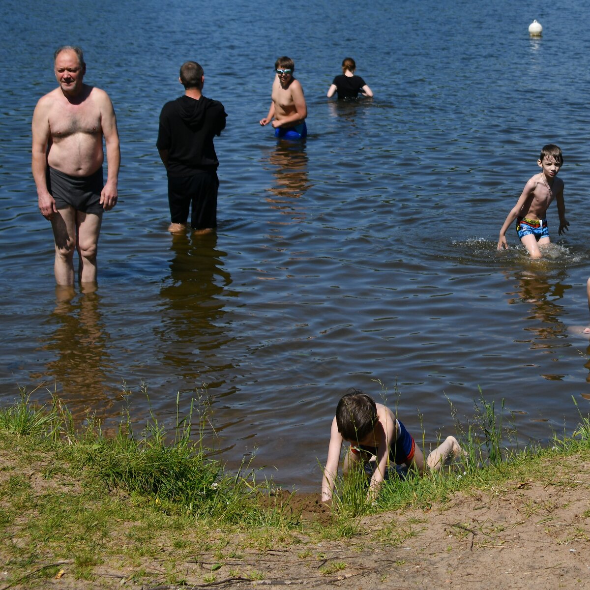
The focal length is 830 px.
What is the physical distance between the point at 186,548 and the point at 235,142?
41.5 feet

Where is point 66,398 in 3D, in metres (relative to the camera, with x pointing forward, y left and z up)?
(6.32, 1.73, -0.78)

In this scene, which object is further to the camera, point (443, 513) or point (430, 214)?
point (430, 214)

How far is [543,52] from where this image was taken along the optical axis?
2725 cm

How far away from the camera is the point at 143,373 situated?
677cm

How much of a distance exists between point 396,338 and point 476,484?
9.98 feet

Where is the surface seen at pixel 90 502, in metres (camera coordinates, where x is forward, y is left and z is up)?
(4.17, 1.02, -1.04)

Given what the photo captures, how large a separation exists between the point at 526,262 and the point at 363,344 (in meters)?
2.99

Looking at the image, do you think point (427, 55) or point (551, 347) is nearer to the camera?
point (551, 347)

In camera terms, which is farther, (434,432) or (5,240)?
(5,240)

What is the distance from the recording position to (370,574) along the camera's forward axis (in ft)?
11.9

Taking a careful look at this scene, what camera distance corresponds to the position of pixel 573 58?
25.7m

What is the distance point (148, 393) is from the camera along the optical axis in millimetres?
6449

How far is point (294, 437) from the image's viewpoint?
590 centimetres

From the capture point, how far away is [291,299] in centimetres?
837

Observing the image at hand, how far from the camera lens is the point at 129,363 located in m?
6.94

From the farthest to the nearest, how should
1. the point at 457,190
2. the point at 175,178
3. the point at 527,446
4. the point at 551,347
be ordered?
the point at 457,190
the point at 175,178
the point at 551,347
the point at 527,446

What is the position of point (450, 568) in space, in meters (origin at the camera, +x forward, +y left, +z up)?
(3.65, -0.68, -1.20)

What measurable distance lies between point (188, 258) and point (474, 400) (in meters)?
4.59

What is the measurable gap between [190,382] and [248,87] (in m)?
16.3

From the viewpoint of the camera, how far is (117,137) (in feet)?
24.5

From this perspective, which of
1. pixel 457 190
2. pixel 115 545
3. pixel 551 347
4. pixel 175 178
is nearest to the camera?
pixel 115 545

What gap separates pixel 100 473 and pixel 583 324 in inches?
196
